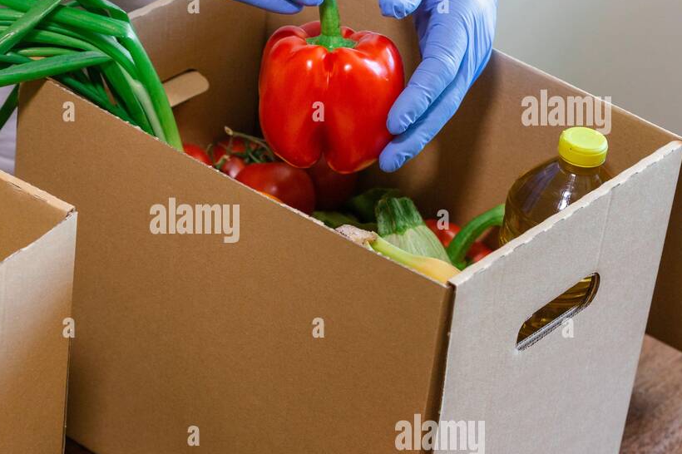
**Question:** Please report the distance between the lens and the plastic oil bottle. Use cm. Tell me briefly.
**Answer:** 117 centimeters.

